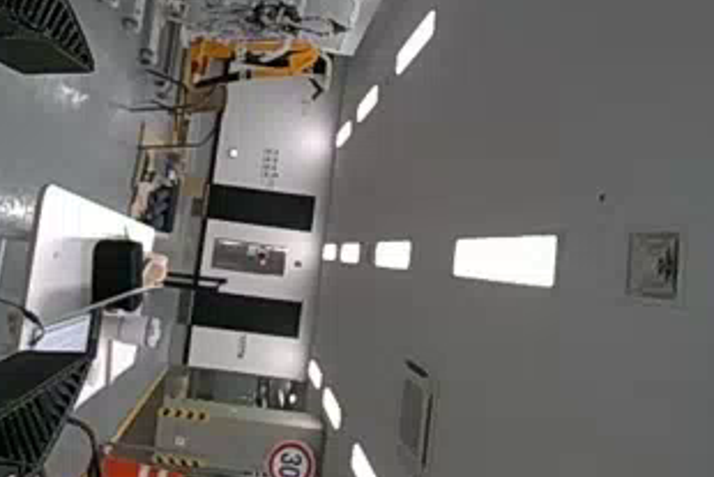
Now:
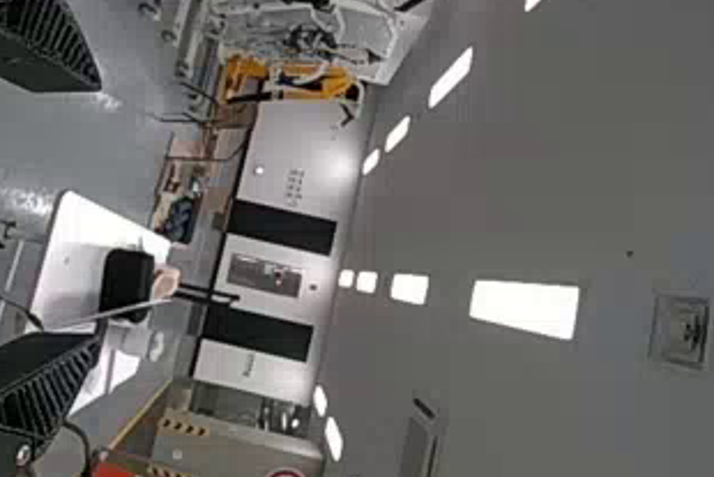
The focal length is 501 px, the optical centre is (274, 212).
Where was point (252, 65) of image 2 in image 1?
[216, 46]
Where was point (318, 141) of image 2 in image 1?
[290, 118]
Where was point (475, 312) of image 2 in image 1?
[458, 270]
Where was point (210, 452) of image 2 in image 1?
[213, 435]
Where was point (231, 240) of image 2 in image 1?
[212, 225]
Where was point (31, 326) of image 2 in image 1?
[28, 323]
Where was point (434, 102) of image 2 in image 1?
[401, 68]
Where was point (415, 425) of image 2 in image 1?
[411, 386]
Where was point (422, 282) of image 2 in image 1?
[405, 247]
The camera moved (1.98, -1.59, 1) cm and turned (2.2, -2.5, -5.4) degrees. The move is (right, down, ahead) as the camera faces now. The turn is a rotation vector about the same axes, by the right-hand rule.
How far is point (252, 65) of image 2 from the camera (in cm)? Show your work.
Match in image 1: (216, 46)
Lens distortion: small
With the camera's turn undone = (216, 46) rotated by (-2.2, 2.5, 5.4) degrees = (253, 64)
Parallax in x = 253 - 252 = 1 px, too small to triangulate
Depth by eye: about 641.1 cm
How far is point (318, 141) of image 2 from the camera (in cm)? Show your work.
Match in image 1: (290, 118)
Lens distortion: small
With the camera's turn undone = (290, 118) rotated by (-2.2, 2.5, 5.4) degrees = (320, 140)
Parallax in x = 320 - 318 = 2 px, too small to triangulate
Depth by eye: about 1017.7 cm
